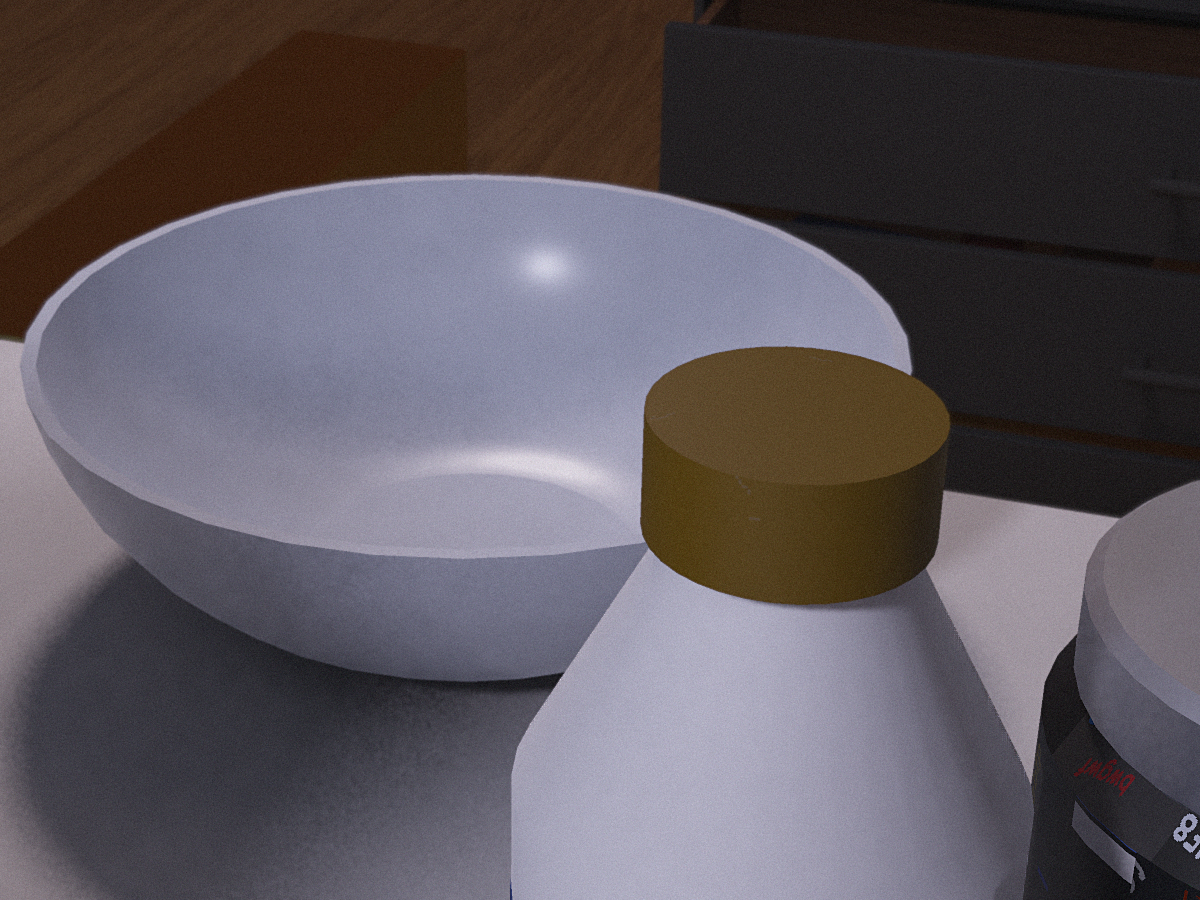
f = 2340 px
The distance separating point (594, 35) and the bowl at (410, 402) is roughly 2717 mm.
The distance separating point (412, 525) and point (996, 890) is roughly 269 mm.
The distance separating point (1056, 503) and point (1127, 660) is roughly 1363 mm.
